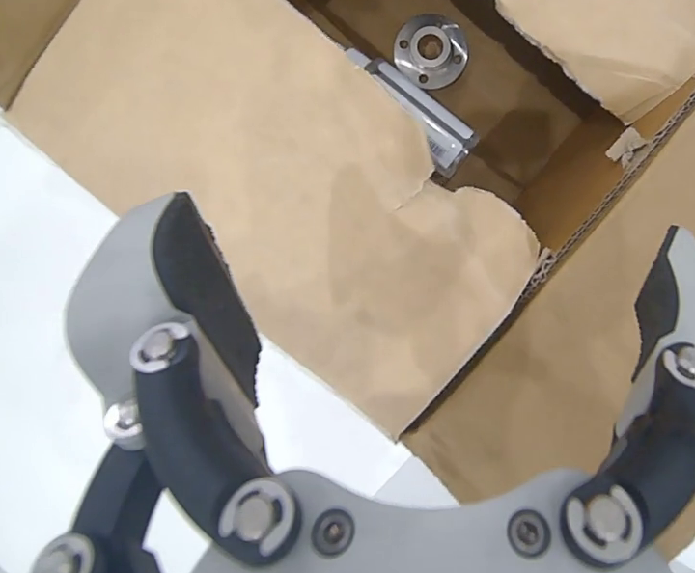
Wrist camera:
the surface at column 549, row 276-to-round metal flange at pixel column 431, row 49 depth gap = 13.1 cm
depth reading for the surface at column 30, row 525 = 46.7 cm
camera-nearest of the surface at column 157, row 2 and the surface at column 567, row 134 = the surface at column 157, row 2
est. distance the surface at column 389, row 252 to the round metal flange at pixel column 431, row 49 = 21.0 cm
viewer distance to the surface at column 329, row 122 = 19.2 cm
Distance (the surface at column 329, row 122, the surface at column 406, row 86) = 14.9 cm
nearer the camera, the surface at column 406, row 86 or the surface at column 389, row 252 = the surface at column 389, row 252
